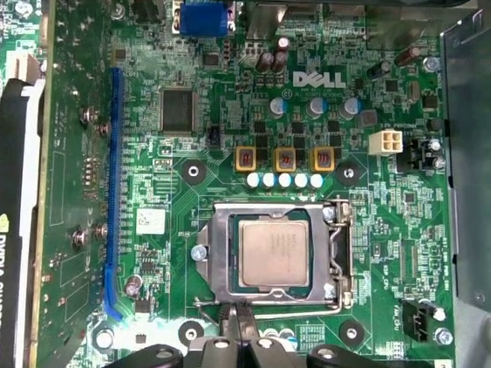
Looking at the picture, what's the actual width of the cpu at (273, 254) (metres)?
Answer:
0.031 metres
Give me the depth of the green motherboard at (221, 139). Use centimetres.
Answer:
16.5 centimetres
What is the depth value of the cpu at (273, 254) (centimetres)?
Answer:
15.8 centimetres
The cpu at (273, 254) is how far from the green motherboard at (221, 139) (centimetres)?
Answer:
5.8 centimetres
